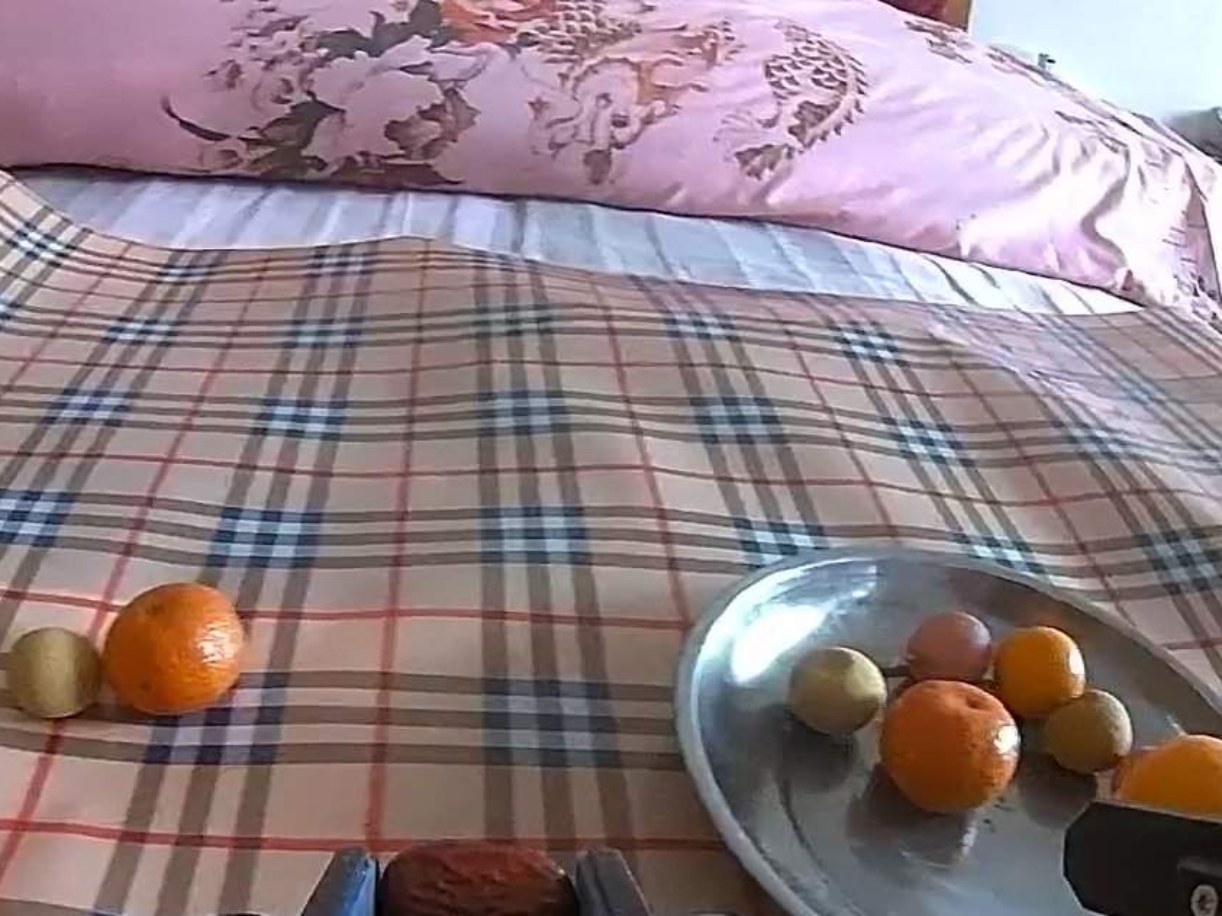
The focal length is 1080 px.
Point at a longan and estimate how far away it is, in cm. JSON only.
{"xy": [52, 670], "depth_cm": 30.2}
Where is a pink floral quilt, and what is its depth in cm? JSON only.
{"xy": [551, 61], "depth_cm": 79.1}
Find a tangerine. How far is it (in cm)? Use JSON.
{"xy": [177, 647], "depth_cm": 30.5}
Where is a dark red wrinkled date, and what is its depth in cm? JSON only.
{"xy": [476, 909], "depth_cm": 13.6}
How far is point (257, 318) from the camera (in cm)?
58.1
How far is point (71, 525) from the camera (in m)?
0.392
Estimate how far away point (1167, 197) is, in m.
0.946
